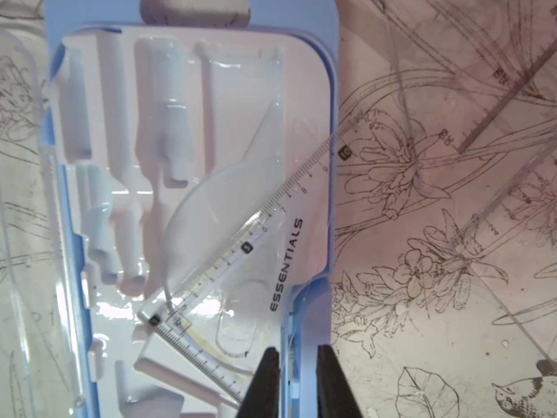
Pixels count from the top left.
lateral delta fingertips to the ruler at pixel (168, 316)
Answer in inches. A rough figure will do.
Close to 2 inches to the left.
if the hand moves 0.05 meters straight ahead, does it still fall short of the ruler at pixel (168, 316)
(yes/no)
no
